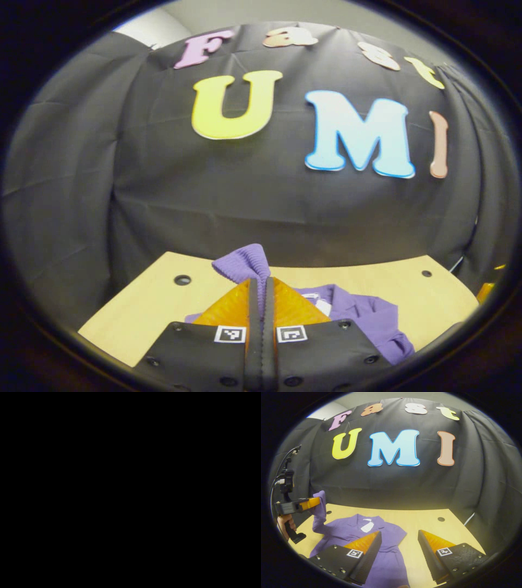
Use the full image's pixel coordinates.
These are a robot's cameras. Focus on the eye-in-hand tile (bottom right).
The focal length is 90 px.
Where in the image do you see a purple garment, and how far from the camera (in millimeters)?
(389, 545), 270 millimeters

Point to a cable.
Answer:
[283,463]

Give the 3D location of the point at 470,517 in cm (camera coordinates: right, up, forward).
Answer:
(68.3, -27.7, 49.4)

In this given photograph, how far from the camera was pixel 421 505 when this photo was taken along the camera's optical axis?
0.602 meters

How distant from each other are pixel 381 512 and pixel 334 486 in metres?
0.488

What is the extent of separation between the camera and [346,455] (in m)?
0.560

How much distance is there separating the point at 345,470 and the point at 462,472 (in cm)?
87.5

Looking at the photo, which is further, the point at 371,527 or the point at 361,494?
the point at 361,494

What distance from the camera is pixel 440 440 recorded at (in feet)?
1.420

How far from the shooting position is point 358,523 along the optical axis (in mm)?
444

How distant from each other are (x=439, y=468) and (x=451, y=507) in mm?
359

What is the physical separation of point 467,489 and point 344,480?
95.8 centimetres

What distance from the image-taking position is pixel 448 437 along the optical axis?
1.344 ft

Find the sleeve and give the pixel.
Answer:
(319,511)

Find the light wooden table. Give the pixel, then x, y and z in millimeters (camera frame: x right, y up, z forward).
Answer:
[430, 523], at (231, -220, 444)

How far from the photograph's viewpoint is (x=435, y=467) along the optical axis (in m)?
0.506

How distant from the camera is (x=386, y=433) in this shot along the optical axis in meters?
0.491

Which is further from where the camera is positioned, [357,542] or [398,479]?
[398,479]

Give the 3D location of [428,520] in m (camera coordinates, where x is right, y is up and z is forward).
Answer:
(0.226, -0.210, 0.473)

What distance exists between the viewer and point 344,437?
533mm

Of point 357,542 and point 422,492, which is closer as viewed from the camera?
point 357,542
